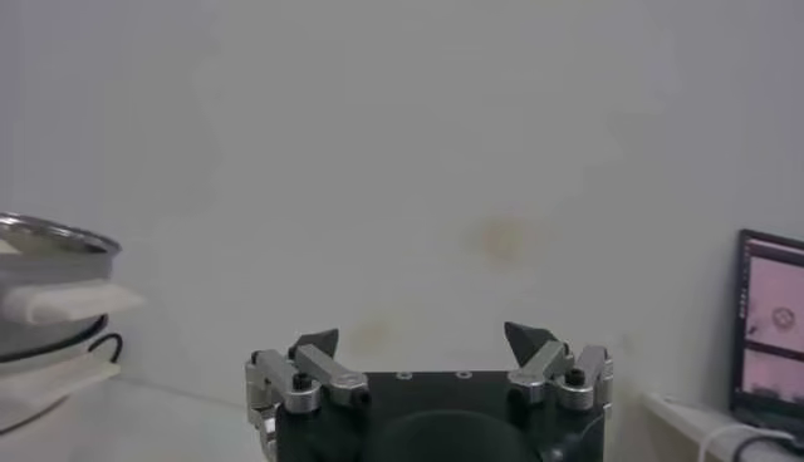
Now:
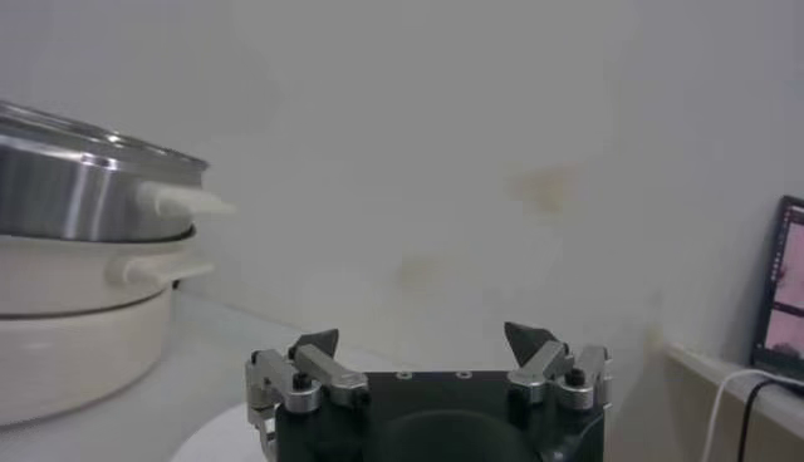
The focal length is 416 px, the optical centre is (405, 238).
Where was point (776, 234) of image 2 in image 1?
[739, 270]
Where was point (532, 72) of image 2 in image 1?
[476, 121]
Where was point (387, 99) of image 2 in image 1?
[329, 157]
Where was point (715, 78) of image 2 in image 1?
[659, 117]
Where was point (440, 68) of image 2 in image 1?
[382, 122]
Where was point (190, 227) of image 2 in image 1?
[97, 322]
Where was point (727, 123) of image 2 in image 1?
[676, 161]
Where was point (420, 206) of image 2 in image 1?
[371, 266]
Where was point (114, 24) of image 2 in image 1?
[37, 94]
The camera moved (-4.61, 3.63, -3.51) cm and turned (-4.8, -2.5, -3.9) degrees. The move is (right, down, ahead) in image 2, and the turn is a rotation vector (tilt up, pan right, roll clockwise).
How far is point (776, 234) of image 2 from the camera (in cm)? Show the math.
In image 1: (739, 270)
Lens distortion: small
Corrected for the turn = (739, 270) rotated by (4.8, 2.5, 3.9) degrees = (766, 260)
Parallax in y = 260 − 234 = 26 px
Pixels from centre = 260 − 238 = 22 px
Depth = (focal length × move down − pixels from centre × move ahead) ÷ parallax = (416 × 3.63 − 22 × (-3.51)) ÷ 26 = (1510.08 − (-77.22)) ÷ 26 = 1587.3 ÷ 26 = 61.0 cm
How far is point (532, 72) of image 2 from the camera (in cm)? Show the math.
In image 1: (476, 121)
Lens distortion: small
Corrected for the turn = (476, 121) rotated by (4.8, 2.5, 3.9) degrees = (506, 87)
Parallax in x = 506 − 532 = -26 px
Pixels from centre = 506 − 405 = 101 px
Depth = (focal length × move right − pixels from centre × move ahead) ÷ parallax = (416 × (-4.61) − 101 × (-3.51)) ÷ (-26) = (-1917.76 − (-354.51)) ÷ (-26) = -1563.25 ÷ (-26) = 60.1 cm
